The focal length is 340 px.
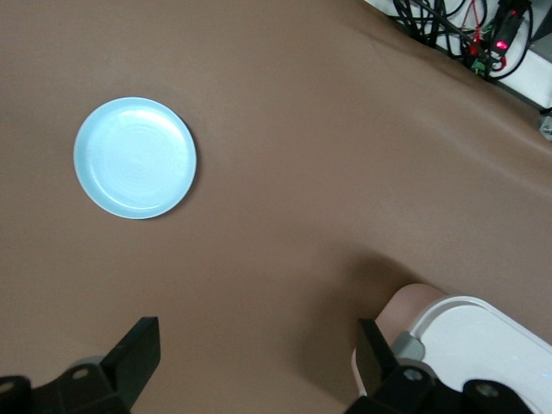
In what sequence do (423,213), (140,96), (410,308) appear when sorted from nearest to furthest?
1. (410,308)
2. (140,96)
3. (423,213)

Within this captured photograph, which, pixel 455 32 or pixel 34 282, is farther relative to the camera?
pixel 34 282

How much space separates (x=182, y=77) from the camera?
0.52 m

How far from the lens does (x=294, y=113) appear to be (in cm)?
52.9

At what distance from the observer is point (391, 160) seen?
543mm

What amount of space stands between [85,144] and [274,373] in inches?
19.08

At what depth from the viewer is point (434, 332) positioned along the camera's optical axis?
16.13 inches

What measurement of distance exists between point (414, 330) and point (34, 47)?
0.68 meters

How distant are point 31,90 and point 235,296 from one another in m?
0.45

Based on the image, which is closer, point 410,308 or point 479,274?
point 410,308

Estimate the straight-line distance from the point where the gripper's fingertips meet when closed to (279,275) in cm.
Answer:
39.4

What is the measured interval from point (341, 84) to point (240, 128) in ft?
0.57

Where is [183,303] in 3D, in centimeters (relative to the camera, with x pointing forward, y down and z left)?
(55.4, 15.4, 15.9)

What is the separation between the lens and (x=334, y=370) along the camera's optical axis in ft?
1.89

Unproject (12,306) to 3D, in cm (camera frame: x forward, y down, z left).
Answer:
(54.3, 15.7, 43.6)

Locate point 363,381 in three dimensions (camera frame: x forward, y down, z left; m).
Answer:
(0.136, 0.070, -0.035)

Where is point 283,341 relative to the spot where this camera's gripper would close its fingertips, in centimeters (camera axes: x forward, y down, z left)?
(40.4, 16.1, -1.8)

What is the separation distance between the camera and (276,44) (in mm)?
518

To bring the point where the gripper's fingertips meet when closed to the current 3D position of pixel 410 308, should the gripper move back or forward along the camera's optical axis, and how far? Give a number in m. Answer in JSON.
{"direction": "forward", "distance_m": 0.312}

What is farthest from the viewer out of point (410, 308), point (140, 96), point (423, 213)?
point (423, 213)

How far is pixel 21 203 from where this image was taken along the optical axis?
527 millimetres

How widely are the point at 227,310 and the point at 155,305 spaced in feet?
0.39

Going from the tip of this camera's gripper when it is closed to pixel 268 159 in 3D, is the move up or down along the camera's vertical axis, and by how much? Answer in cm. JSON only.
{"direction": "up", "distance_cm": 14.3}

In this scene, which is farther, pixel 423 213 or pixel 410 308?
pixel 423 213

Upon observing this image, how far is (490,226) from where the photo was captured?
0.56m

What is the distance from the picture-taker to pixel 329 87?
52.7 centimetres

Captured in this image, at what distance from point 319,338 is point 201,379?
0.702ft
